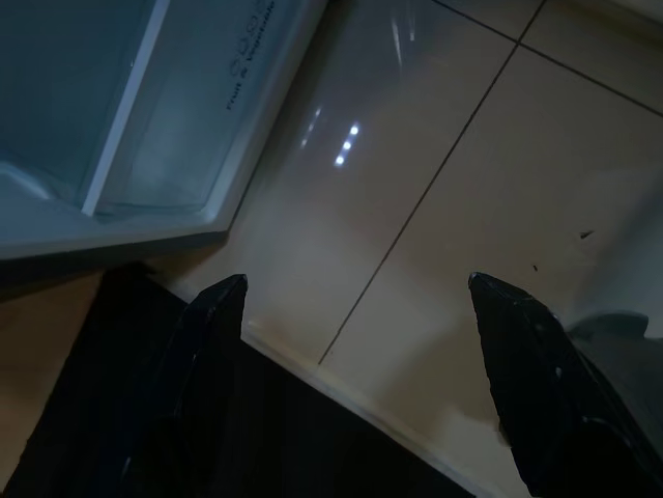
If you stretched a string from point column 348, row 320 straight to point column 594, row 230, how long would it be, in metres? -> around 0.364 m
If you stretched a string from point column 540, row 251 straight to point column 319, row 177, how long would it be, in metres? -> around 0.335 m
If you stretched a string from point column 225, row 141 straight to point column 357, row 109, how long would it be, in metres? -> around 0.204 m
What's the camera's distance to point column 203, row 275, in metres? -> around 0.675 m
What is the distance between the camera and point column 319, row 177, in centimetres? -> around 64.6 cm
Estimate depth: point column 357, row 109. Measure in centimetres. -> around 62.7 cm
